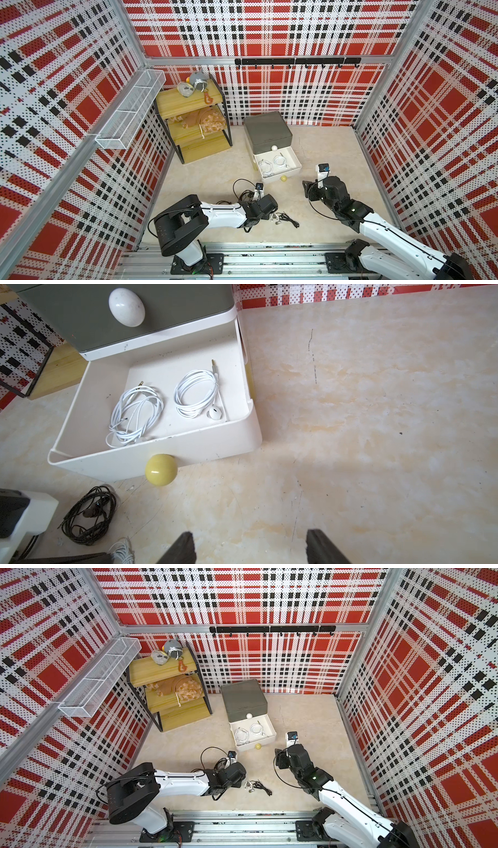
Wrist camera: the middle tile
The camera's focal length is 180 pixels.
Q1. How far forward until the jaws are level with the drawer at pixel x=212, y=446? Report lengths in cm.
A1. 9.4

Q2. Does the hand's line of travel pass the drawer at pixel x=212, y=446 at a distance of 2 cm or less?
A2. No

